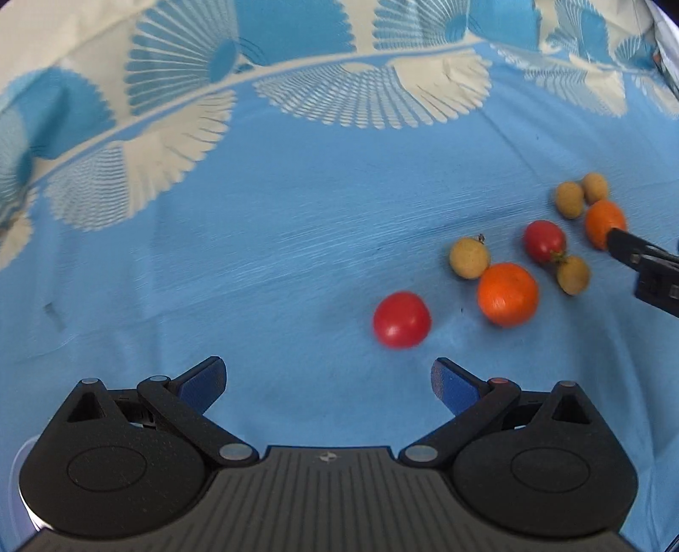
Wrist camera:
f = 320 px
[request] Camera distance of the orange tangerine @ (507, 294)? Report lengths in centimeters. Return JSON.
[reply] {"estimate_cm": 15.2}
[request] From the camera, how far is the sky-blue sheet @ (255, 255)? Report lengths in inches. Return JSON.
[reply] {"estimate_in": 8.1}
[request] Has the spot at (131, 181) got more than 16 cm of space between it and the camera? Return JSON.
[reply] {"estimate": true}
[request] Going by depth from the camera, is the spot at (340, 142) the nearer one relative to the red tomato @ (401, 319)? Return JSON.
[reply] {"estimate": false}
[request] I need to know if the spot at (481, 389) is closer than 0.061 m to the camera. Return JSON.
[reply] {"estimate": false}
